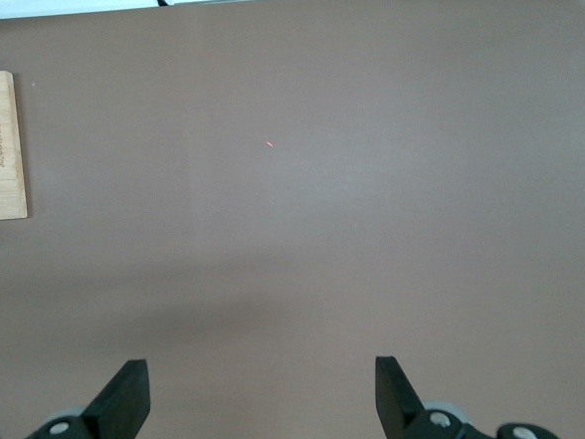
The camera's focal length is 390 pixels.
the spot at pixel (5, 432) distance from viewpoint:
0.639 m.
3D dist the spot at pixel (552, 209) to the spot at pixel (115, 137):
0.740 m.
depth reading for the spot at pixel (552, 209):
0.648 m.
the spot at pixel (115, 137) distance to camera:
0.632 m.
